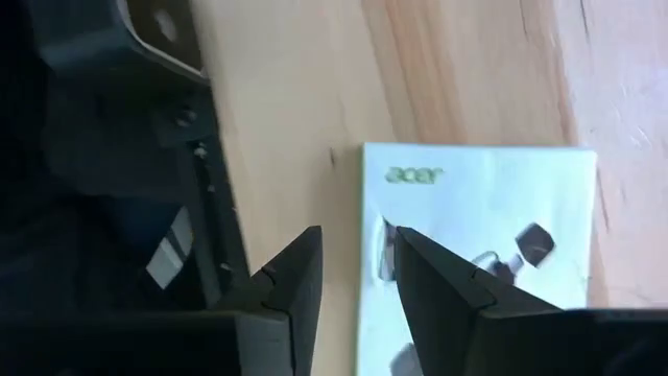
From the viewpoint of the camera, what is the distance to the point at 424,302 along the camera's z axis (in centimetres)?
8.2

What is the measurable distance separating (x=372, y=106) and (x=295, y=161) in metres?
0.038

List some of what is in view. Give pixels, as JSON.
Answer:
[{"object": "flat white packet", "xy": [480, 240]}]

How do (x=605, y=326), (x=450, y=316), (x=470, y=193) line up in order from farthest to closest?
(x=470, y=193)
(x=450, y=316)
(x=605, y=326)

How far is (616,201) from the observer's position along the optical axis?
135 mm

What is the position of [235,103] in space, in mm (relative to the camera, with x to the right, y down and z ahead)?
(-39, -33, 138)

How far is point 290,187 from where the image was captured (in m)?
0.136

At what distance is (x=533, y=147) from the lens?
13.1 centimetres

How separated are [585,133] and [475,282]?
0.350ft

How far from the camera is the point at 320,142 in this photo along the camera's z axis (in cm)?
13.7

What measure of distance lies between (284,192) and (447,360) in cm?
8.5

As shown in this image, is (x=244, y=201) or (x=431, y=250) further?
(x=244, y=201)

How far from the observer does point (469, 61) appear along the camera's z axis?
136 mm

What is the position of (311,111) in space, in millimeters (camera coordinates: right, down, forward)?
(-8, -30, 138)

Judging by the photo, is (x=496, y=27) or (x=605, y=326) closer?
(x=605, y=326)

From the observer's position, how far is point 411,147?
5.07 inches

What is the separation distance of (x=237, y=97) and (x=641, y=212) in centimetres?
16.9

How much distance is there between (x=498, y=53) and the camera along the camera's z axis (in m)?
0.135
